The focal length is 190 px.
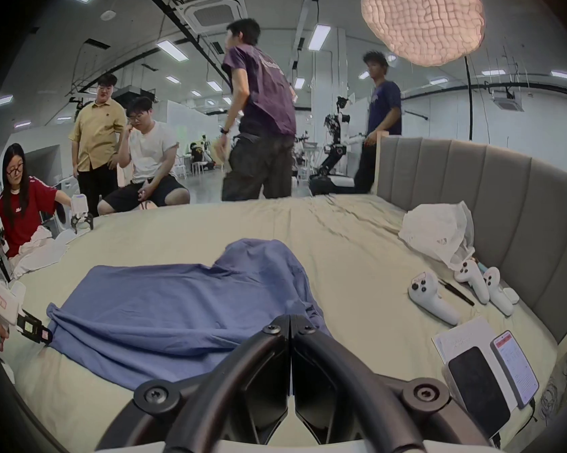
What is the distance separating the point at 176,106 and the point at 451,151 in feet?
25.64

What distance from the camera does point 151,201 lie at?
1295 millimetres

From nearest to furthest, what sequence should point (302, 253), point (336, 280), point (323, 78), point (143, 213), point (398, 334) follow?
point (398, 334) → point (336, 280) → point (302, 253) → point (143, 213) → point (323, 78)

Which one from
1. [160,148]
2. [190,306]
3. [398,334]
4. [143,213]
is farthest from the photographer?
[160,148]

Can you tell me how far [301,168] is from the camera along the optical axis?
4.27 m

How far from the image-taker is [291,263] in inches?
16.57

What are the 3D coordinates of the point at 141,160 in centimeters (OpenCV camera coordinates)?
(-107.8, -50.8, 114.8)

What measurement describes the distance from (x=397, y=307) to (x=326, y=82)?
21.294 ft

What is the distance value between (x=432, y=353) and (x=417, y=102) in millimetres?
9163

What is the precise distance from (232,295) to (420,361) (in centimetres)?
35.0

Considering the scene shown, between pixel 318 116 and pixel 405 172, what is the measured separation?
5.47 metres

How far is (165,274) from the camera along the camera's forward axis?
0.40 m

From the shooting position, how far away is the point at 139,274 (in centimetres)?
39.8

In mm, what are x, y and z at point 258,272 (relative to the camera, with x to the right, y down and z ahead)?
(-56, 101, 410)

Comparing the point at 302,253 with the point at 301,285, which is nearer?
the point at 301,285

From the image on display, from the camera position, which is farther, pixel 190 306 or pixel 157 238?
pixel 157 238

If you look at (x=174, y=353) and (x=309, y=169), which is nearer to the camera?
(x=174, y=353)

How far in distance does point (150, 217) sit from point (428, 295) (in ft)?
3.65

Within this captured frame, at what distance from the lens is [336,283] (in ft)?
1.23

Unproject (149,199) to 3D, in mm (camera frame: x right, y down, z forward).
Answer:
(-1053, -215, 1264)

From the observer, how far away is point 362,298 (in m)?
0.33

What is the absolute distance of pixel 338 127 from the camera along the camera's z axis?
2273 mm

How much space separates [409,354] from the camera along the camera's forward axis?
201 millimetres
